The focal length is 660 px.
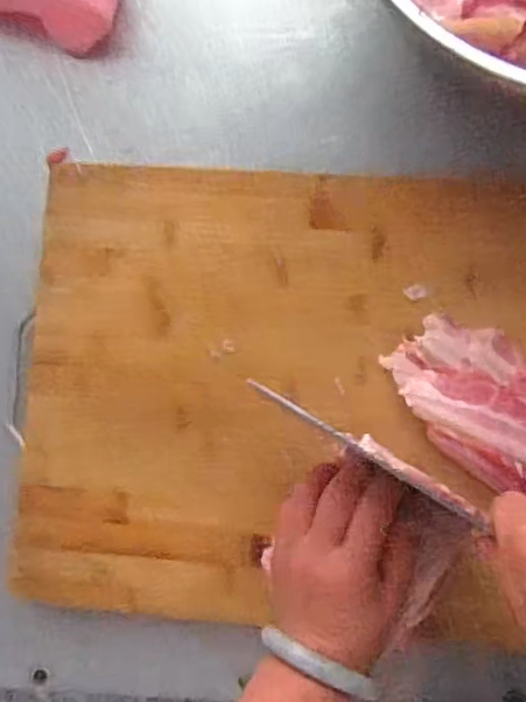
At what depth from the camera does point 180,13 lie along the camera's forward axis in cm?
49.4

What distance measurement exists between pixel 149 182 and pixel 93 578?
0.925 ft

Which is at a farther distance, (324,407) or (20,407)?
(20,407)

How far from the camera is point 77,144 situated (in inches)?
20.03

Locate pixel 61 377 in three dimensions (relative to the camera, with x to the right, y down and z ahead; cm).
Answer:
(-13.8, 1.8, 47.8)

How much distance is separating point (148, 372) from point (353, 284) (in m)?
0.15

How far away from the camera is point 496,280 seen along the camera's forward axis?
17.04 inches

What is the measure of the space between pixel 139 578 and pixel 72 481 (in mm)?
83

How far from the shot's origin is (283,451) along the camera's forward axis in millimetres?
454

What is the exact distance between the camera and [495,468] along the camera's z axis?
39.8 centimetres

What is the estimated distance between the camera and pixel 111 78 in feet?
1.67

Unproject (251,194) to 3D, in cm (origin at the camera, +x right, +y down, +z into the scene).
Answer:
(-0.7, -10.8, 45.6)

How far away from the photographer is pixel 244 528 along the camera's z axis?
0.46 meters

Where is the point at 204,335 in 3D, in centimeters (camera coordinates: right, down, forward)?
(-3.9, -1.1, 46.7)

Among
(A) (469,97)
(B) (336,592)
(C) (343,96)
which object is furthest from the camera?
(C) (343,96)

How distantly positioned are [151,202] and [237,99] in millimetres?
101

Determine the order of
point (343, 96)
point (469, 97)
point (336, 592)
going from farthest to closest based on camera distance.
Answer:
1. point (343, 96)
2. point (469, 97)
3. point (336, 592)

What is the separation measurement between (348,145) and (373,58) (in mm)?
64

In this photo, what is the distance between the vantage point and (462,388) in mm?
415

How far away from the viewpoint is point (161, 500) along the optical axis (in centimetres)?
47.4

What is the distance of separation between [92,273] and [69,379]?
0.246ft

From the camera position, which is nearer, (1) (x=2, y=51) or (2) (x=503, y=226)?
(2) (x=503, y=226)

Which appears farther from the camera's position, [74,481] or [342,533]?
[74,481]
